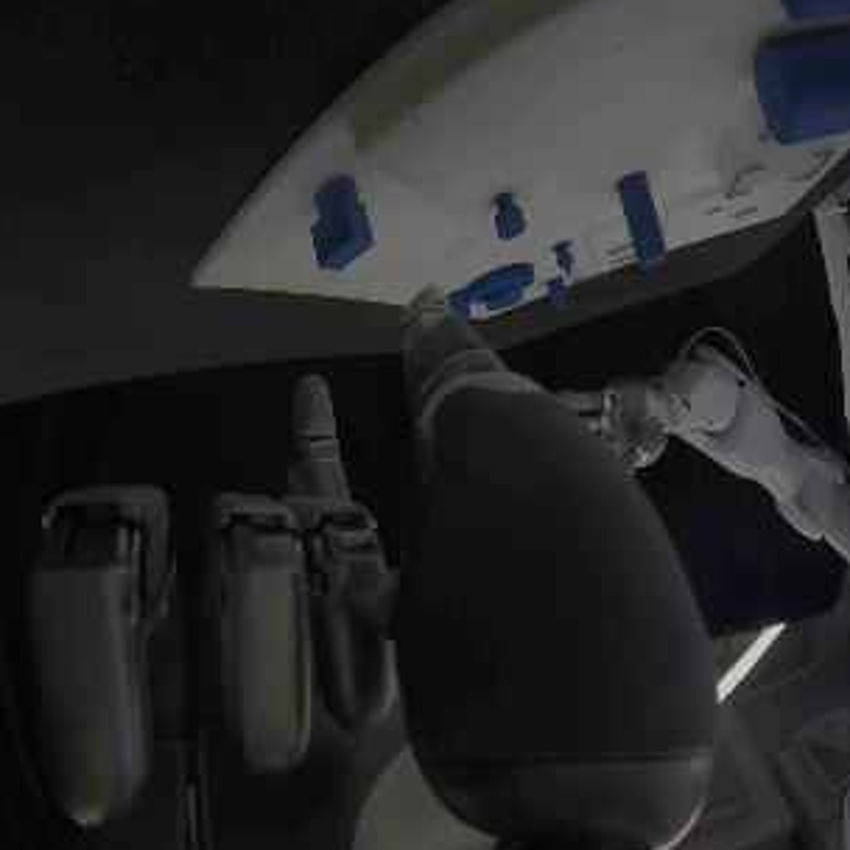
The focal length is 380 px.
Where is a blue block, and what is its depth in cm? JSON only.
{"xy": [342, 230], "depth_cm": 13.3}
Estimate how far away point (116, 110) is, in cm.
7.2
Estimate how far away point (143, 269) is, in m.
0.150
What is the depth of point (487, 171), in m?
0.128
